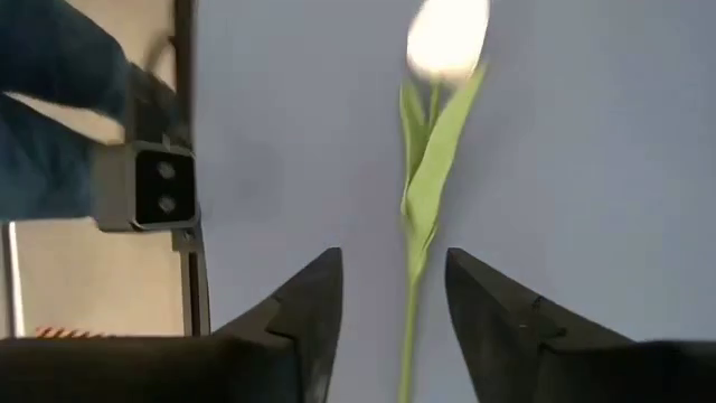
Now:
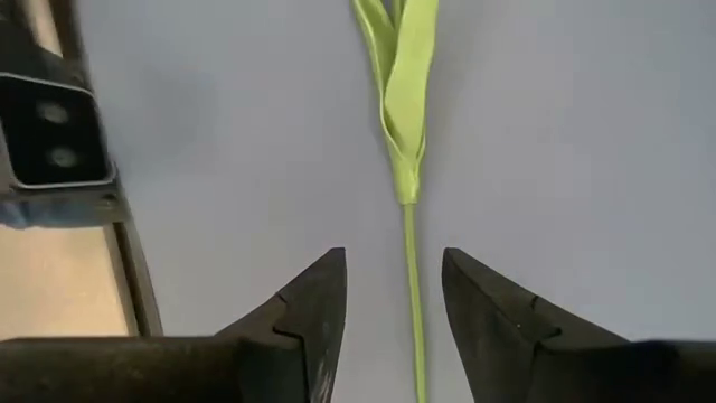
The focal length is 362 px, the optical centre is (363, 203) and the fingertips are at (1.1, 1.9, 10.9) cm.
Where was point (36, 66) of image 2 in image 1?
[163, 137]
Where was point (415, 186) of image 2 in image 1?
[421, 266]
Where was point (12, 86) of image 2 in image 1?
[148, 154]
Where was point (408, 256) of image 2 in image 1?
[408, 320]
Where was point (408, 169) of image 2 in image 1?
[417, 252]
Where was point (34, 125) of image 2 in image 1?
[153, 180]
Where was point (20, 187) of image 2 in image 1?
[135, 225]
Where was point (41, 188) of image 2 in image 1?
[147, 226]
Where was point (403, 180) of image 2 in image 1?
[411, 260]
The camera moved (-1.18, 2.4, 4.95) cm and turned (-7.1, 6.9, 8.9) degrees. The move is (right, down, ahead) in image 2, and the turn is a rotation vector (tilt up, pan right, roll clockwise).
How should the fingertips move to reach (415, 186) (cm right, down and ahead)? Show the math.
Match in image 1: (421, 266)
Lens distortion: small
Without the rotation = (421, 266) rotated by (7.1, -6.9, -8.9) degrees = (382, 214)
Disparity in x = 382 - 415 = -33 px
Pixels from centre = 382 - 363 = 19 px
Depth = (focal length * move right - pixels from centre * move ahead) / disparity = (362 * (-1.18) - 19 * 4.95) / (-33) = (-427.16 - 94.05) / (-33) = -521.21 / (-33) = 15.8 cm
Right of the camera = (x - centre x) * depth / focal length = (415 - 363) * 15.8 / 362 = 2.3 cm
Down from the camera = (y - centre y) * depth / focal length = (186 - 203) * 15.8 / 362 = -0.7 cm
From the fingertips = (right, down, depth) - fingertips = (2.3, -0.7, 15.8) - (1.1, 1.9, 10.9) = (1.2, -2.6, 4.9) cm
Between the fingers? no
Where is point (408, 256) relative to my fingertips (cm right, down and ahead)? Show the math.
Match in image 1: (408, 320)
Lens distortion: small
Without the rotation = (408, 320) rotated by (7.1, -6.9, -8.9) degrees = (377, 267)
Disparity in x = 377 - 408 = -31 px
Pixels from centre = 377 - 363 = 14 px
Depth = (focal length * move right - pixels from centre * move ahead) / disparity = (362 * (-1.18) - 14 * 4.95) / (-31) = (-427.16 - 69.3) / (-31) = -496.46 / (-31) = 16.0 cm
Right of the camera = (x - centre x) * depth / focal length = (408 - 363) * 16.0 / 362 = 2.0 cm
Down from the camera = (y - centre y) * depth / focal length = (256 - 203) * 16.0 / 362 = 2.3 cm
From the fingertips = (right, down, depth) - fingertips = (2.0, 2.3, 16.0) - (1.1, 1.9, 10.9) = (0.9, 0.4, 5.1) cm
Between the fingers? no
